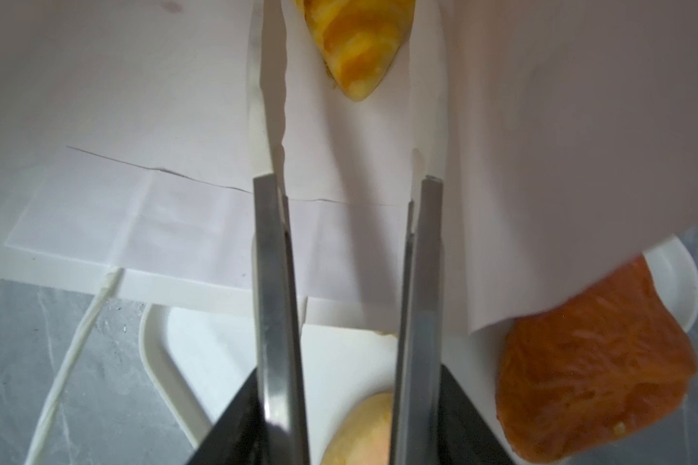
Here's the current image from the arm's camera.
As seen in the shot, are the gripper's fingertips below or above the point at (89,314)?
In the shot, the gripper's fingertips are below the point at (89,314).

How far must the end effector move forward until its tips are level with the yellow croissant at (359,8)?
About 12.1 centimetres.

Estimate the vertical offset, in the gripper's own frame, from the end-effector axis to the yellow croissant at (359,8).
Move the gripper 9.2 centimetres up.

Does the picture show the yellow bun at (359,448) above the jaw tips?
No.

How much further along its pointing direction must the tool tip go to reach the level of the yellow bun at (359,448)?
3.2 centimetres ahead.

